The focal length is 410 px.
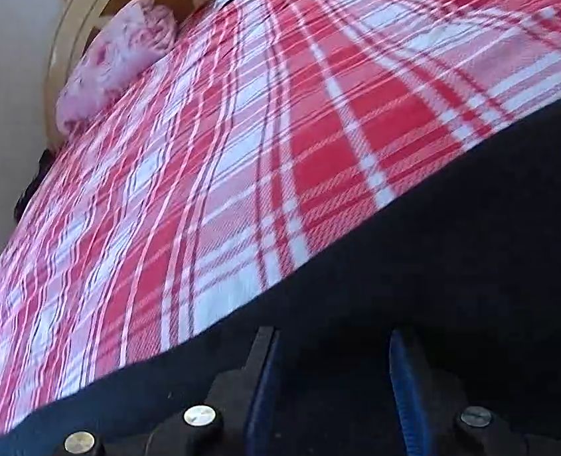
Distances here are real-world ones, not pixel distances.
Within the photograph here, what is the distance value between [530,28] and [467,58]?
0.127 feet

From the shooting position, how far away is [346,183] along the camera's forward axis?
0.577ft

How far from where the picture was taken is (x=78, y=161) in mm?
1000

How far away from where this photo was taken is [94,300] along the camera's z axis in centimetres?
31.1

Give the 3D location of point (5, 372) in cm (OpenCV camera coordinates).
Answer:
(-37.3, 18.7, 42.9)

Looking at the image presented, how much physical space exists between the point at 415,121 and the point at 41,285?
0.547 meters

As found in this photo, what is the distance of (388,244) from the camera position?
109 millimetres

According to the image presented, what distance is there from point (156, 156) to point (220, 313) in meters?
0.382

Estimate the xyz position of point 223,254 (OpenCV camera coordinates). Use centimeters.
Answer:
(-2.9, 1.3, 20.3)

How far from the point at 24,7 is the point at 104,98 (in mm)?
931

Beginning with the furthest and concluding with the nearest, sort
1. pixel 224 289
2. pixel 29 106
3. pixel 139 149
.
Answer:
1. pixel 29 106
2. pixel 139 149
3. pixel 224 289

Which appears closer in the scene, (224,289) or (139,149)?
(224,289)

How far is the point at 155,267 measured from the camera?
9.83 inches

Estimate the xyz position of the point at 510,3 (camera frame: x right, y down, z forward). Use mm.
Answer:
(150, -154, 214)

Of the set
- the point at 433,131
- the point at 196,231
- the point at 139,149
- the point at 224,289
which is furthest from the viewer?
the point at 139,149

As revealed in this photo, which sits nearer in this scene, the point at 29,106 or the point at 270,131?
the point at 270,131

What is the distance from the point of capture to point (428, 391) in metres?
0.078

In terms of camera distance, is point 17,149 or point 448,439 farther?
point 17,149

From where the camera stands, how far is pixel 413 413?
0.074m

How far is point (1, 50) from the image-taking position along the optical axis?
1.578m

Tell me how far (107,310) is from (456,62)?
269 millimetres

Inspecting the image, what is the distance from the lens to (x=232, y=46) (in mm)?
683

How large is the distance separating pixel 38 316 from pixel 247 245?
16.07 inches
